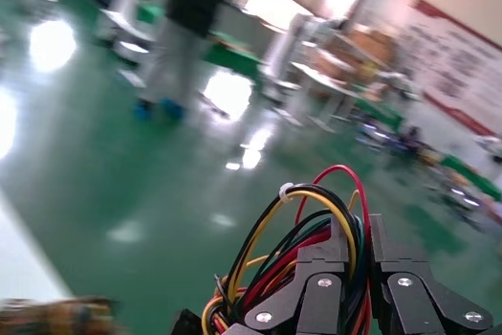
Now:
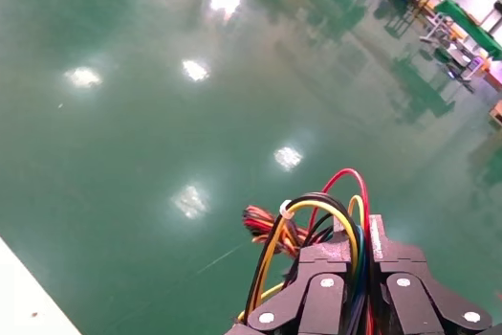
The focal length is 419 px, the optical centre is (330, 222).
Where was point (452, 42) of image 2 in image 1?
[457, 189]
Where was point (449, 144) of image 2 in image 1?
[467, 282]
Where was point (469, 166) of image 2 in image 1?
[489, 303]
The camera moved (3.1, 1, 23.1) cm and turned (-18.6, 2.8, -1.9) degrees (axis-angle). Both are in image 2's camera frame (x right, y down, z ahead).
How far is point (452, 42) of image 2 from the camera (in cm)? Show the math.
Same point in image 1: (457, 189)
Lens distortion: small
Corrected for the turn = (457, 189) rotated by (18.6, -2.8, 1.9) degrees = (448, 49)
Parallax in y = 49 - 42 = 7 px, too small to triangulate
Depth ≈ 471.1 cm
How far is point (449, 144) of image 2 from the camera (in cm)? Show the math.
Same point in image 1: (467, 282)
Lens distortion: small
Corrected for the turn = (467, 282) rotated by (18.6, -2.8, 1.9) degrees = (445, 149)
Parallax in y = 149 - 144 = 5 px, too small to triangulate
Depth ≈ 324.4 cm
